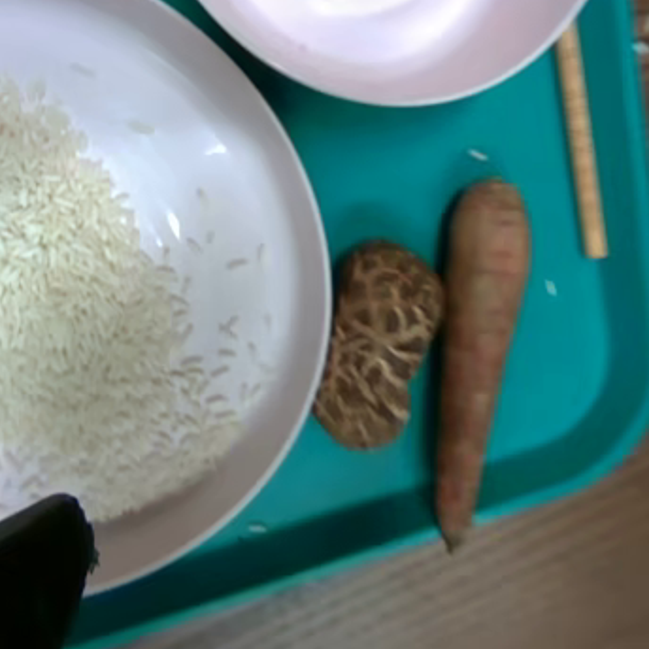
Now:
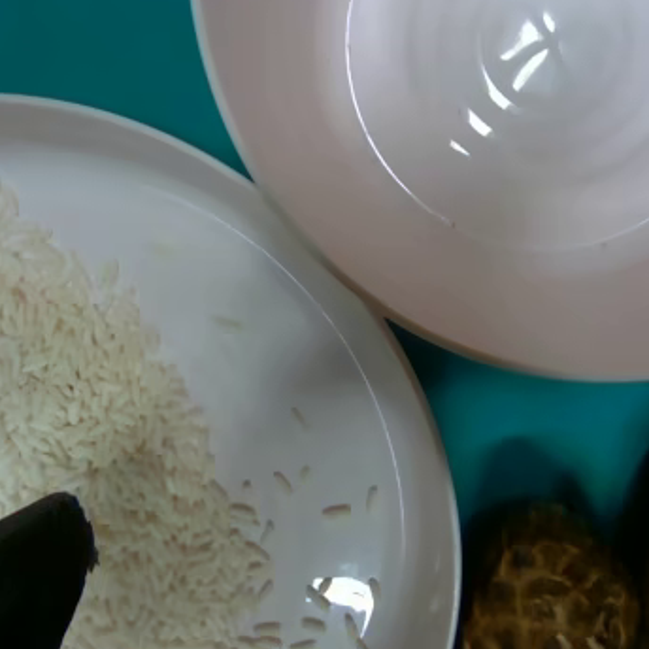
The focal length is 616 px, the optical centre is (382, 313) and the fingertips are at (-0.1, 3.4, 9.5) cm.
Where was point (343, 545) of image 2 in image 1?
[243, 291]
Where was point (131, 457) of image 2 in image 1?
[73, 232]
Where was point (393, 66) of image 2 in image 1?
out of view
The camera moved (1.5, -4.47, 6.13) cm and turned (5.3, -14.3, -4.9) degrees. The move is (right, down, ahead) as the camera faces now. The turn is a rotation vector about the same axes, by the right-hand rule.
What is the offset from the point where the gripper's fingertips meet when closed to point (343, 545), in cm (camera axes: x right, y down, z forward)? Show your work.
Match in image 1: (243, 291)
Lens distortion: small
Corrected for the turn = (243, 291) rotated by (-5.3, 14.3, 4.9) degrees = (399, 343)
Shift in y = 343 − 545 = -202 px
Pixels from centre = 343 − 313 = 30 px
Depth = (focal length × move down − pixels from centre × move ahead) / shift = (616 × (-4.47) − 30 × 6.13) / (-202) = (-2753.52 − 183.9) / (-202) = -2937.42 / (-202) = 14.5 cm
Right of the camera = (x − centre x) × depth / focal length = (343 − 382) × 14.5 / 616 = -0.9 cm
Down from the camera = (y − centre y) × depth / focal length = (545 − 313) × 14.5 / 616 = 5.5 cm
From the fingertips = (right, down, depth) − fingertips = (-0.9, 5.5, 14.5) − (-0.1, 3.4, 9.5) = (-0.8, 2.1, 5.0) cm
Between the fingers? no
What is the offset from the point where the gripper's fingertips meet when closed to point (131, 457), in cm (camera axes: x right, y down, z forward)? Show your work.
Match in image 1: (73, 232)
Lens distortion: small
Corrected for the turn = (73, 232) rotated by (-5.3, 14.3, 4.9) degrees = (254, 277)
Shift in y = 277 − 457 = -180 px
Pixels from centre = 277 − 313 = -36 px
Depth = (focal length × move down − pixels from centre × move ahead) / shift = (616 × (-4.47) − (-36) × 6.13) / (-180) = (-2753.52 − (-220.68)) / (-180) = -2532.84 / (-180) = 14.1 cm
Right of the camera = (x − centre x) × depth / focal length = (131 − 382) × 14.1 / 616 = -5.7 cm
Down from the camera = (y − centre y) × depth / focal length = (457 − 313) × 14.1 / 616 = 3.3 cm
From the fingertips = (right, down, depth) − fingertips = (-5.7, 3.3, 14.1) − (-0.1, 3.4, 9.5) = (-5.6, -0.1, 4.6) cm
Between the fingers? no
